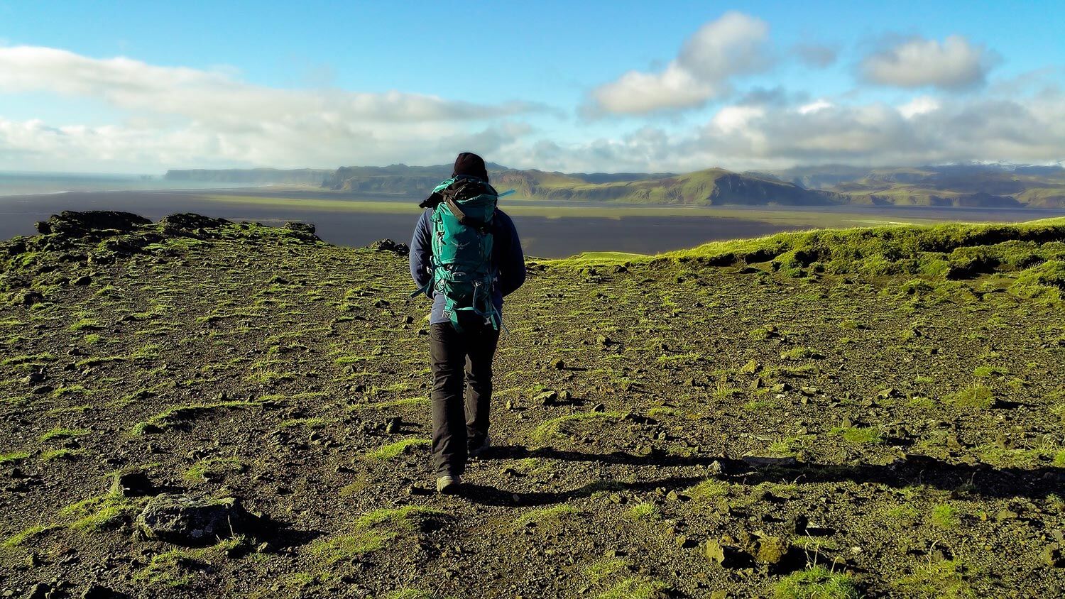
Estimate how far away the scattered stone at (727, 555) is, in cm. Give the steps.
Edges: (704, 547), (750, 563)
Physical size ≈ 37.2 cm
Size in the image = √((750 - 704)² + (563 - 547)²) = 49 px
Focal length ≈ 640 px
Depth = focal length × physical size / size in the image = 640 × 37.2 / 49 = 485.9 cm
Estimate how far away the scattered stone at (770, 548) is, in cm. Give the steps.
Edges: (756, 551), (787, 550)
Physical size ≈ 23.6 cm
Size in the image = √((787 - 756)² + (551 - 550)²) = 31 px
Depth = focal length × physical size / size in the image = 640 × 23.6 / 31 = 487.2 cm
